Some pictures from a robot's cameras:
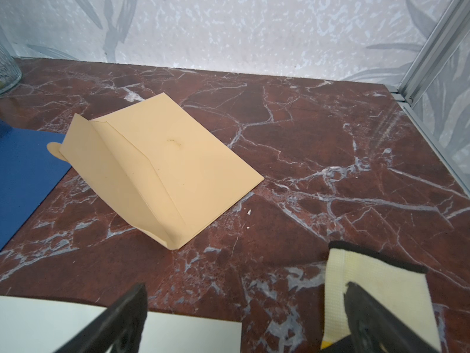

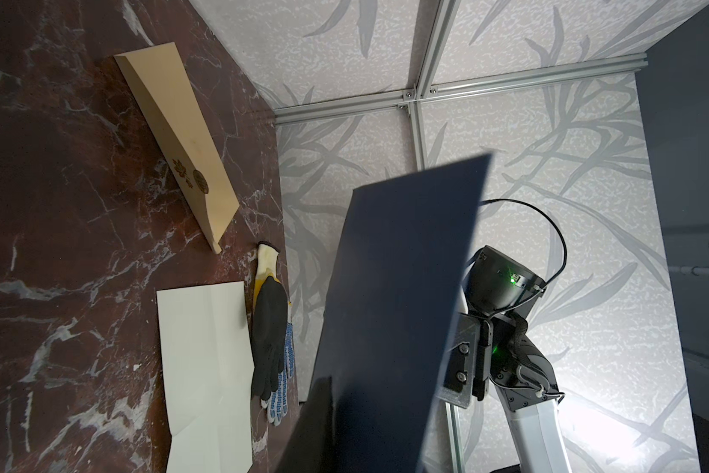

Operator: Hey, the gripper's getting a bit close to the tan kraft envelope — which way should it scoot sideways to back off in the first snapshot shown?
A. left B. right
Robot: B. right
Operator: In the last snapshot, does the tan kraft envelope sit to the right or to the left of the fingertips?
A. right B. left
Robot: B. left
